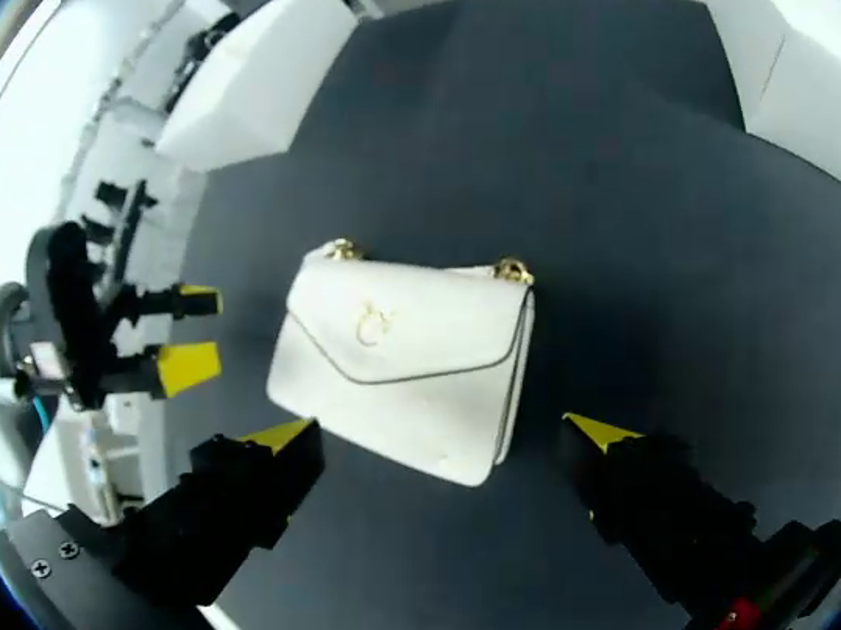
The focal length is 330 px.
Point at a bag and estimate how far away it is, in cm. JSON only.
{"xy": [406, 357], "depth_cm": 21.3}
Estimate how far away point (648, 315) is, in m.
0.207
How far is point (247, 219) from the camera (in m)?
0.431
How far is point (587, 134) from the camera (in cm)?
24.9
